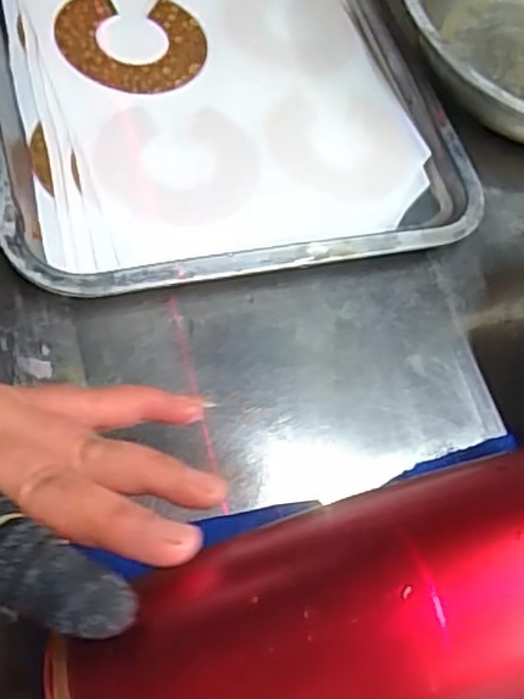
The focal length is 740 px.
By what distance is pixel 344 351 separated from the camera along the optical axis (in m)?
0.376

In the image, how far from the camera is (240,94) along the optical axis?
0.439 meters

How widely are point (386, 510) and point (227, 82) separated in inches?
12.05

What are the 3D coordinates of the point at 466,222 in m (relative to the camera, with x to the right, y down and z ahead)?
(0.113, -0.070, 0.403)

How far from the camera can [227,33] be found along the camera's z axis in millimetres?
461

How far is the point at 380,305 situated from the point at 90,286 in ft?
0.488

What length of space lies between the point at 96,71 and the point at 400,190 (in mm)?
184

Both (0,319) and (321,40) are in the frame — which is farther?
(321,40)

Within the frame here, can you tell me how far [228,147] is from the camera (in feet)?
1.384

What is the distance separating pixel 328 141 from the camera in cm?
43.7

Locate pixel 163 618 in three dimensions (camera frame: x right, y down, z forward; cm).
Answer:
(-2.8, 7.7, 21.2)

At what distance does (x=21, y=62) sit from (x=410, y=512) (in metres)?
0.340

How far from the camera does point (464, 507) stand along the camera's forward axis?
216 millimetres

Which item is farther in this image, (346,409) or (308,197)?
(308,197)

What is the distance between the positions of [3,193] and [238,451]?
16.4cm

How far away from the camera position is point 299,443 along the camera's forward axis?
35.0 centimetres

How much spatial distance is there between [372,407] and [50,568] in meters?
0.204

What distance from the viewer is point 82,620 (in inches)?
7.50

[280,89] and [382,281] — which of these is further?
[280,89]

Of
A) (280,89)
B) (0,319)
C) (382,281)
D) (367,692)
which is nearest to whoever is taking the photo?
(367,692)

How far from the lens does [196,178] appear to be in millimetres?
408

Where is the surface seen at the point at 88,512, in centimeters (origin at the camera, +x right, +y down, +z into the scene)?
(-5.0, 4.7, 21.7)

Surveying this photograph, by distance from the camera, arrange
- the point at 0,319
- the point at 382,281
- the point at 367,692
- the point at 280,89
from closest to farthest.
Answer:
the point at 367,692
the point at 0,319
the point at 382,281
the point at 280,89
